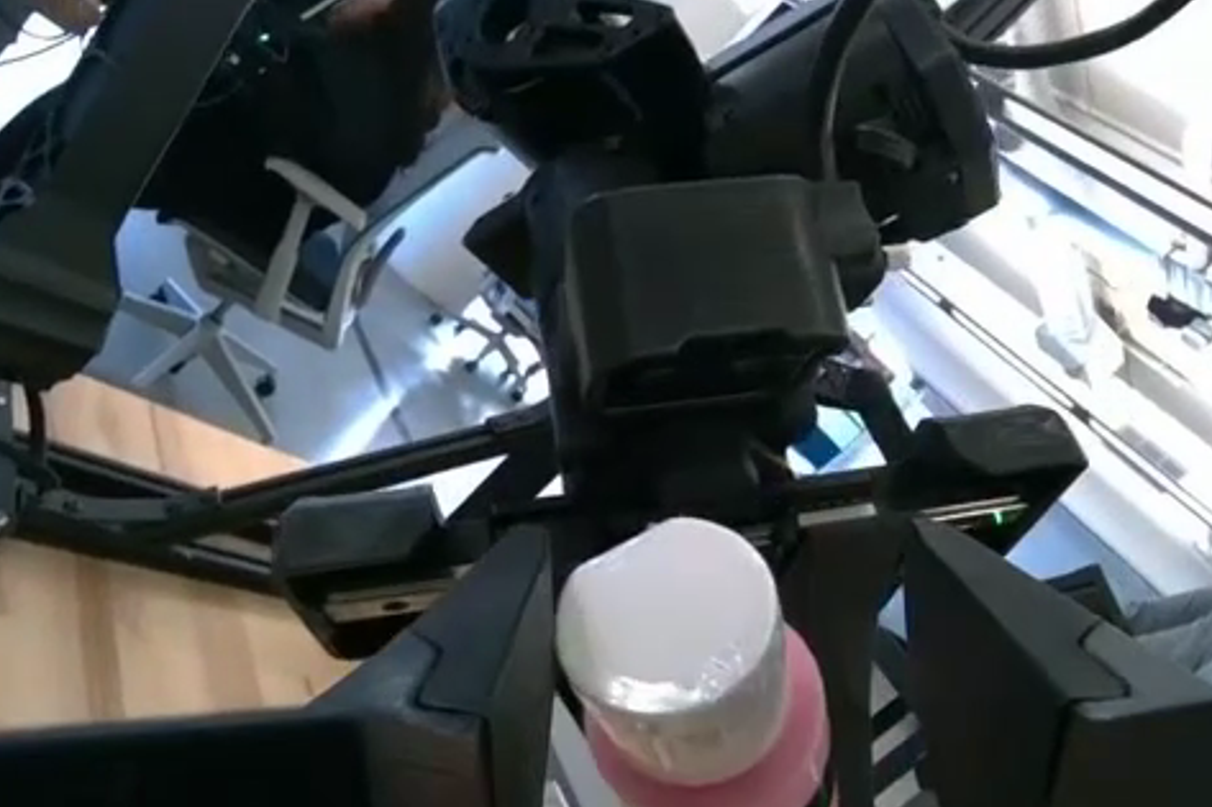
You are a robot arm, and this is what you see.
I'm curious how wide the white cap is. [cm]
2.3 centimetres

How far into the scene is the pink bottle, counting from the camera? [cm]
8.9 centimetres

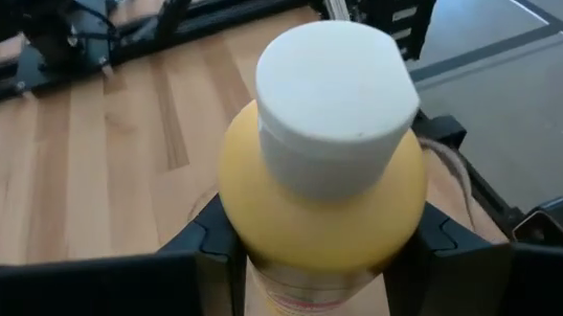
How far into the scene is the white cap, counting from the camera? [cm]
5.3 centimetres

